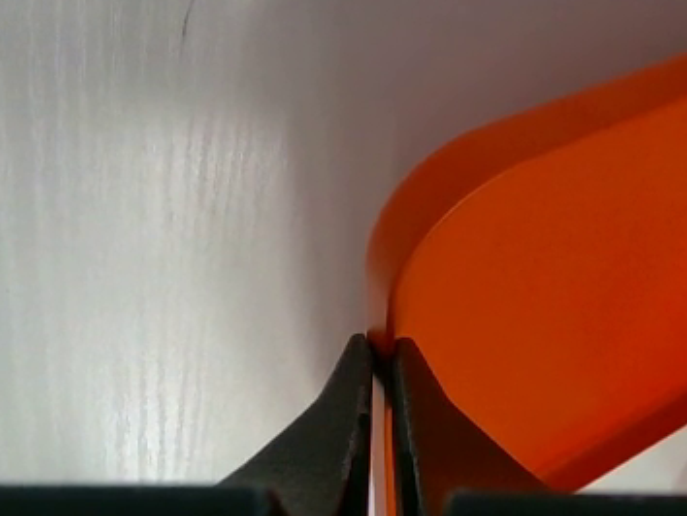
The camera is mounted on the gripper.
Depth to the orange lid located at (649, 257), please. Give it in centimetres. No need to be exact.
About 19 centimetres from the camera.
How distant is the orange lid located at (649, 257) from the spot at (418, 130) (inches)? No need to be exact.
About 3 inches.
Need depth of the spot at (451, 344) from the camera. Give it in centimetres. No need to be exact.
It's about 17 centimetres away.
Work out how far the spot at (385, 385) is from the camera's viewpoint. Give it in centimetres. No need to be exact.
About 11 centimetres.
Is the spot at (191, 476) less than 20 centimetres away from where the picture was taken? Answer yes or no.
No.
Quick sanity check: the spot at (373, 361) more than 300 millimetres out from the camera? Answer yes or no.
No.
